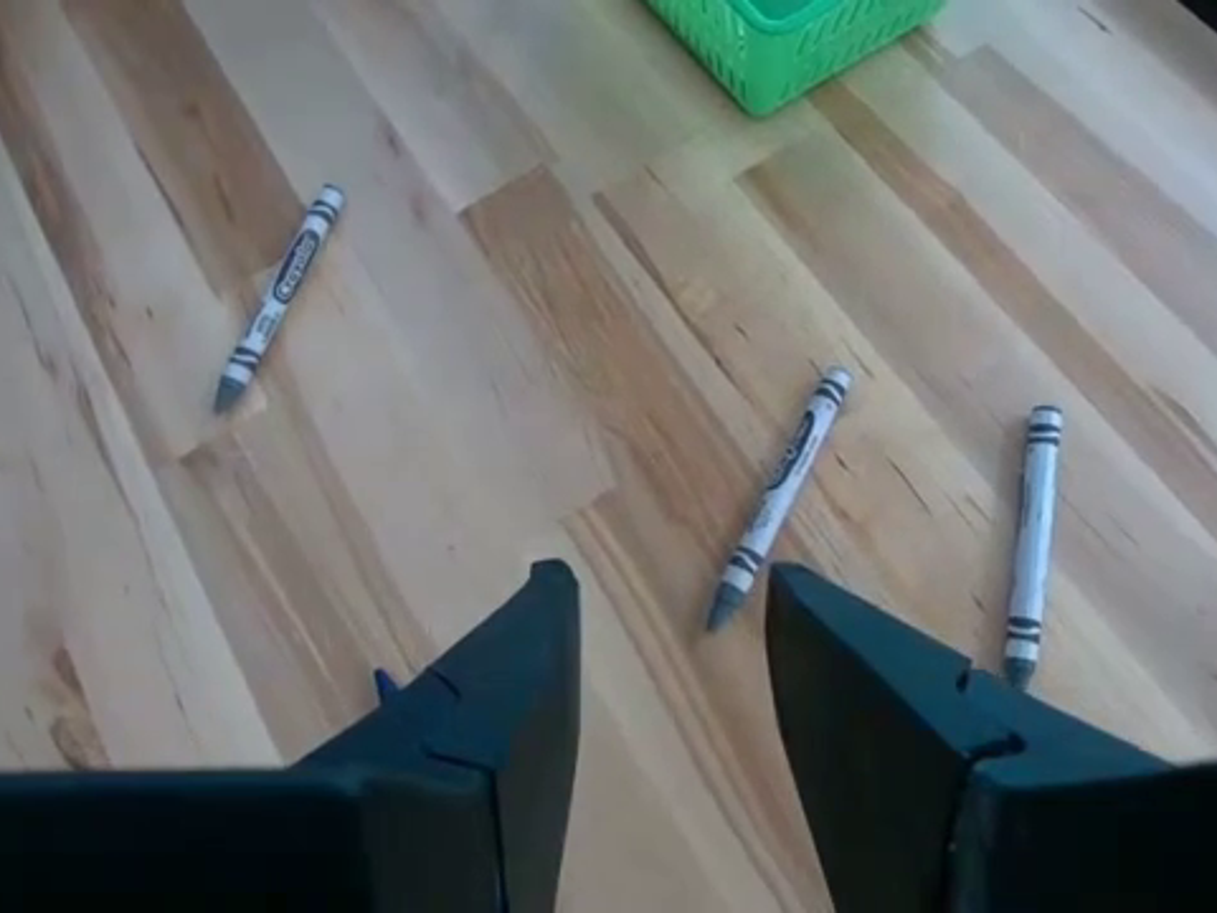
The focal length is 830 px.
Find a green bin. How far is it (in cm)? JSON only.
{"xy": [774, 46], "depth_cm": 25.5}
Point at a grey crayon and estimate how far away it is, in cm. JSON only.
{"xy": [323, 214], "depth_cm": 29.6}
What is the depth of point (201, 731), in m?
0.241
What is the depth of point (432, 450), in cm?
26.6
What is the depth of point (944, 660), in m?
0.077
